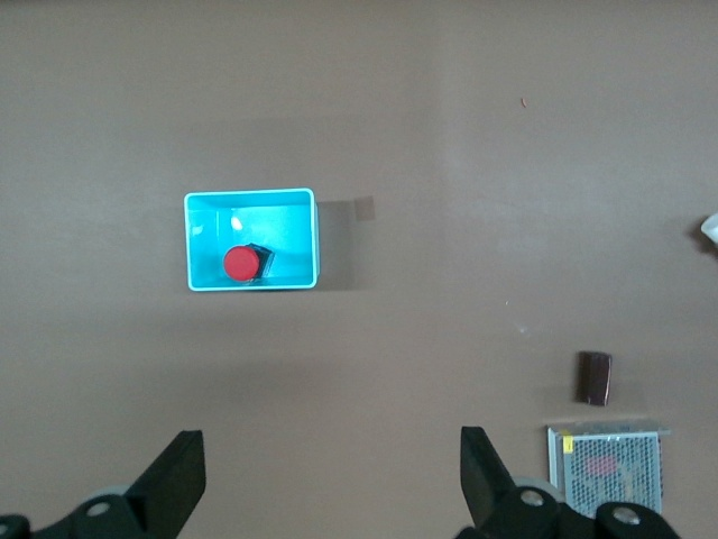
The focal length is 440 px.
Query: Along the gripper's pointing direction, how far is the fingertip plane from the cyan box at (313, 241) (inches)? Return JSON.
Result: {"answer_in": 12.4}
Query: Estimate how much forward motion is left before the fingertips come level with the red button at (240, 264). [inches] Return JSON.
Result: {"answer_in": 12.0}
Query: Where is the red button at (240, 264) left-right relative to the gripper fingers, and how far (inches)? Return JSON. Use signs: + is right.
Result: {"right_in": -4.7}
Query: I need to line up with the cyan box at (313, 241). How far sideways (inches)? Return JSON. Use signs: + is right.
Result: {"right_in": -1.7}
